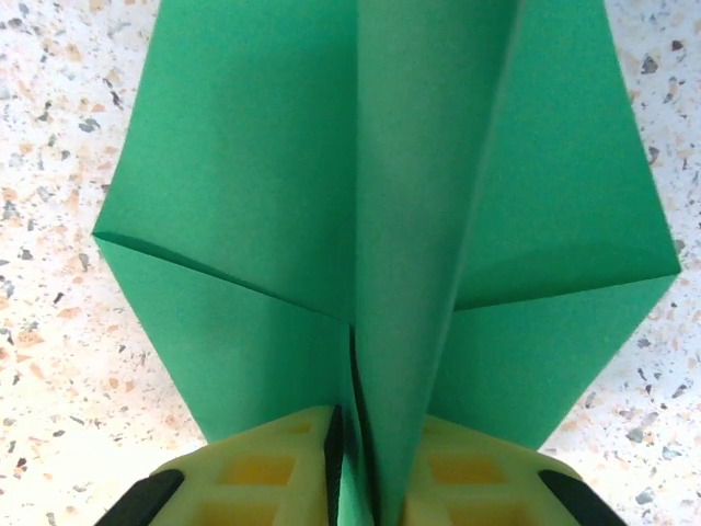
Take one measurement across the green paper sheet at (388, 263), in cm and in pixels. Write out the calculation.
Physical size ≈ 11.8 cm
Edge pixels: (110, 263), (677, 263)
Apparent size = 677 - 110 = 567 px
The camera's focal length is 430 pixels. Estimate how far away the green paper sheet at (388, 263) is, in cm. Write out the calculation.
Depth = focal length × physical size / apparent size = 430 × 11.8 / 567 = 8.9 cm
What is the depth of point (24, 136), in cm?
8.0
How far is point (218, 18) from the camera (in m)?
0.077
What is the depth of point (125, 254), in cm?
8.4
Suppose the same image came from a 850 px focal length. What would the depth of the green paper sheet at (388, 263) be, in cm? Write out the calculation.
Depth = focal length × physical size / apparent size = 850 × 11.8 / 567 = 17.7 cm
